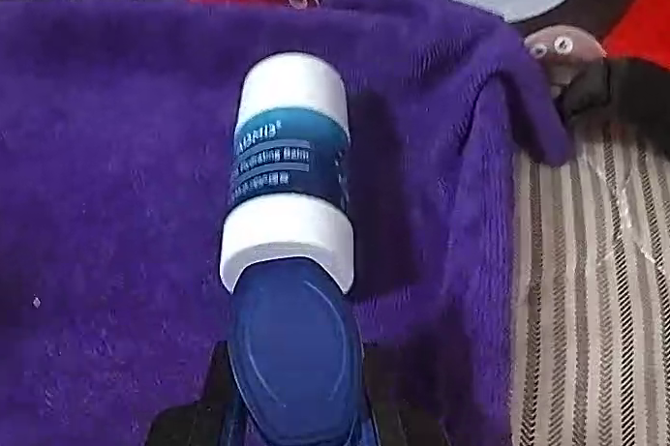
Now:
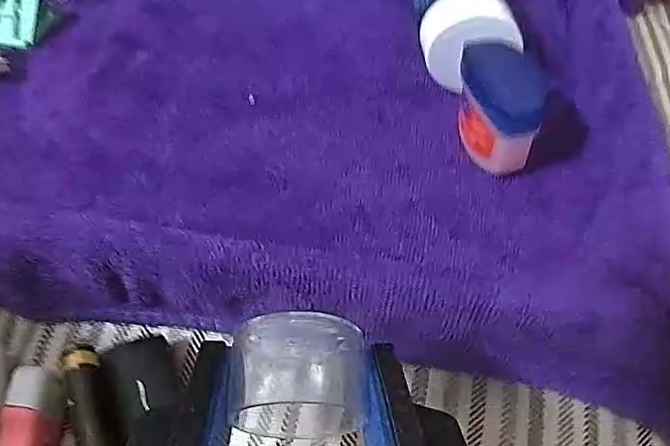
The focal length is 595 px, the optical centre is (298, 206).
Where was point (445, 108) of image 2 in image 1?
hidden
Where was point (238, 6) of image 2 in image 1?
[59, 154]
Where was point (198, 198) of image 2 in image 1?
out of view
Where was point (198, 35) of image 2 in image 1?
[10, 194]
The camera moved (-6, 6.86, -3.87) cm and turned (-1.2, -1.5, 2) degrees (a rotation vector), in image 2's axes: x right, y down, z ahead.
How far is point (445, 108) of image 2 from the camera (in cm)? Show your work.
In image 1: hidden, so can't triangulate
Estimated depth ≈ 20.5 cm
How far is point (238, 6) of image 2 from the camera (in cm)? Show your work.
In image 1: (59, 154)
Lens distortion: too large to triangulate
Estimated depth ≈ 25.5 cm
